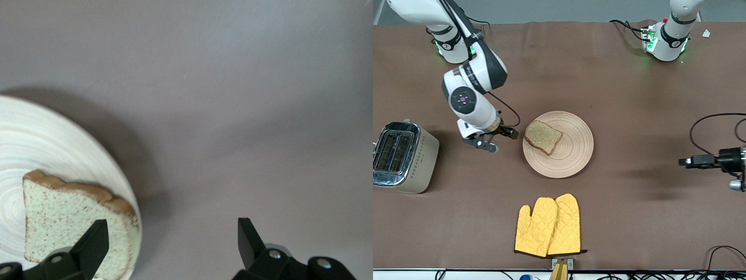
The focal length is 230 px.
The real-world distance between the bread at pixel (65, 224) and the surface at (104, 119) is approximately 13 cm.
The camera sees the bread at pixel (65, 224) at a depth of 25 cm.
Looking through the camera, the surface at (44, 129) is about 24 cm away.
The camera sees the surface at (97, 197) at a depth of 24 cm.
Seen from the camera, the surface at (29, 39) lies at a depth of 24 cm.
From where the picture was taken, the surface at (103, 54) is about 24 cm away.
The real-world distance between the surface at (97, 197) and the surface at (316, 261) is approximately 21 cm.
